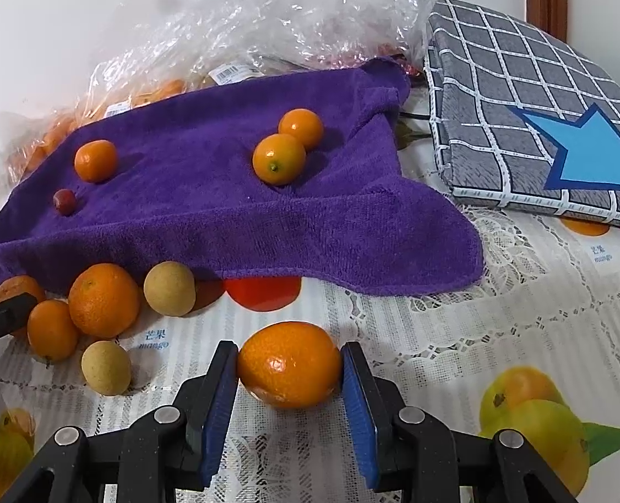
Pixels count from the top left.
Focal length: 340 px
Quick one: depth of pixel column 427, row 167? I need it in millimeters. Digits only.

217

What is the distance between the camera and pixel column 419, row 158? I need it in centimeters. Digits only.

22.8

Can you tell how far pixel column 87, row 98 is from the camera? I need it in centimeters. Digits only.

37.0

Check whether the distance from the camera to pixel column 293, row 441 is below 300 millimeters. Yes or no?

yes

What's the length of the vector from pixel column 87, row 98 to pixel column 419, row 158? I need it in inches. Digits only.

17.4

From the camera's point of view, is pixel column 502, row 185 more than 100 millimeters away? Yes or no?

yes

